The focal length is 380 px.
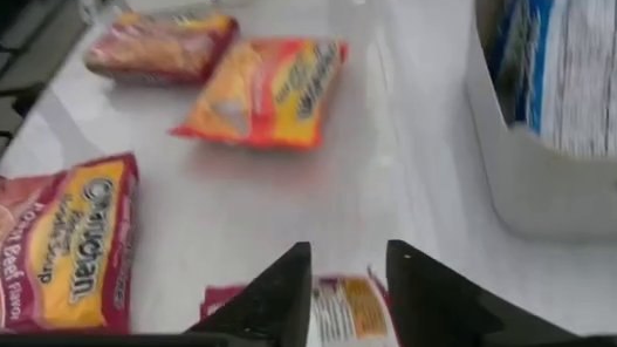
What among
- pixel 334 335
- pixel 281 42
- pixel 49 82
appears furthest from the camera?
pixel 49 82

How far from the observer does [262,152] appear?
31.0 cm

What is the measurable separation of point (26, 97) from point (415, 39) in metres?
0.414

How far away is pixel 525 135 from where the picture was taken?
7.19 inches

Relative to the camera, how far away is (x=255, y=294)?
0.071 metres

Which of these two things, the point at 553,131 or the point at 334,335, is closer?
the point at 334,335

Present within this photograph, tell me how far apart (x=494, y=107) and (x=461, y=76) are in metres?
0.123

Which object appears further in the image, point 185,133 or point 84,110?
point 84,110

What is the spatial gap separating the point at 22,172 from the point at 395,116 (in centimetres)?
32.6

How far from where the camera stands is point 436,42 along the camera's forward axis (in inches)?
14.80

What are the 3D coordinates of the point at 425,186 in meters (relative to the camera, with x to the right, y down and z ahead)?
(0.082, 0.010, 0.267)

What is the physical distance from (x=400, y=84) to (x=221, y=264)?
219 mm

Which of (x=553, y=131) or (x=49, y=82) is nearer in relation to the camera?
(x=553, y=131)

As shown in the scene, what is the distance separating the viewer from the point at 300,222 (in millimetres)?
262

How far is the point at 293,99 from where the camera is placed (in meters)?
0.300

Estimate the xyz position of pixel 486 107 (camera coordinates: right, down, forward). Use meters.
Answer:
(0.118, -0.044, 0.252)

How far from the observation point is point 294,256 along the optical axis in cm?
9.2

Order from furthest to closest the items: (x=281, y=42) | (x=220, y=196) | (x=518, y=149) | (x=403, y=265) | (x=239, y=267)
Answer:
(x=281, y=42) > (x=220, y=196) > (x=239, y=267) > (x=518, y=149) > (x=403, y=265)

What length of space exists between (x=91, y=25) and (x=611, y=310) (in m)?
0.607

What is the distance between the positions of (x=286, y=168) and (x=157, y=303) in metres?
0.131

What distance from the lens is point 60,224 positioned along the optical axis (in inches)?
9.74

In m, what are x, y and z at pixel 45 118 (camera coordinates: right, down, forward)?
(-0.263, -0.054, 0.379)

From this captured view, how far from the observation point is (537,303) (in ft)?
0.672
